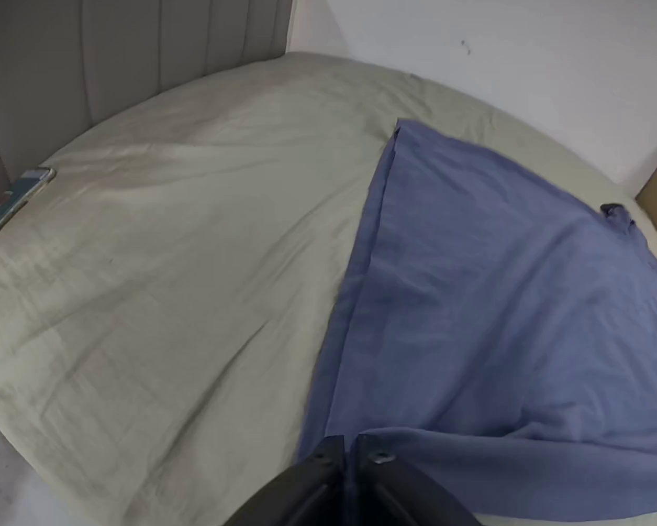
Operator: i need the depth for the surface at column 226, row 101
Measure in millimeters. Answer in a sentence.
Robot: The distance between the lens and the surface at column 226, row 101 is 400 mm.
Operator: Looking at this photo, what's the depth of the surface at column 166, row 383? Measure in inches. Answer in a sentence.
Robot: In this image, the depth of the surface at column 166, row 383 is roughly 4.8 in.
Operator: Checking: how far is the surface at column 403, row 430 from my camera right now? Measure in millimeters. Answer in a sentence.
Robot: From the lens, the surface at column 403, row 430 is about 119 mm away.
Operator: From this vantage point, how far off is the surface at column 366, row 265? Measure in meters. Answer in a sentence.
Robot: From where the picture was taken, the surface at column 366, row 265 is about 0.193 m away.
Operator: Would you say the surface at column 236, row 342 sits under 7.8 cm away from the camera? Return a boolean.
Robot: false
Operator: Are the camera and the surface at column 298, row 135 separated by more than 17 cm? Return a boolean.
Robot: true
